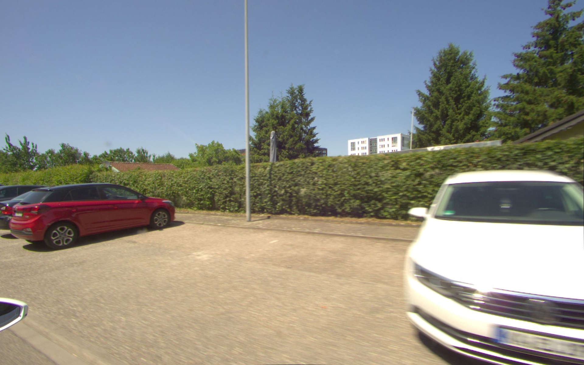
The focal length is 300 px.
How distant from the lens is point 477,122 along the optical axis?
25.0m

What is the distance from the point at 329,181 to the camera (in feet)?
30.6

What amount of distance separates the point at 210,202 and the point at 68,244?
5.65 meters

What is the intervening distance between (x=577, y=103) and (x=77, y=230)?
856 inches

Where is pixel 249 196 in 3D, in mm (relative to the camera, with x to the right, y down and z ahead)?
(-1376, 249, 9669)

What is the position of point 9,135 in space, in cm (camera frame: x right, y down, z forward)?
(-3059, -543, 3229)

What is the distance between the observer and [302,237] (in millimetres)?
7198

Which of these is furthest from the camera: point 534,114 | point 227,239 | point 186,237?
point 534,114

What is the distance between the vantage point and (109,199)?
8.11 metres

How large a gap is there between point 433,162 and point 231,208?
7342 millimetres

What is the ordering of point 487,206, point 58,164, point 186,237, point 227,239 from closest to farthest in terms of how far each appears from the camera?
point 487,206
point 227,239
point 186,237
point 58,164

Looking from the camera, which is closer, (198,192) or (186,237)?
(186,237)

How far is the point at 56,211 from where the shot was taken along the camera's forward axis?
705cm

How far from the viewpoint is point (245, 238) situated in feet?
24.2

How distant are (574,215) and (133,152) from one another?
4339cm

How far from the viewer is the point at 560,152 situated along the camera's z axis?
6.37 metres

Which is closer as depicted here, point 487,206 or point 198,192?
point 487,206

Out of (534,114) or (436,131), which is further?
(436,131)

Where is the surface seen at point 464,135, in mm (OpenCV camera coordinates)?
(13800, -4068, 23967)

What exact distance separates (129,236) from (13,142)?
35976mm

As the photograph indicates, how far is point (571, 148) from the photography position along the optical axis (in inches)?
249

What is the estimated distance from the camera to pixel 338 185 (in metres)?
9.33

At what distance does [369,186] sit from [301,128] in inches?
1255
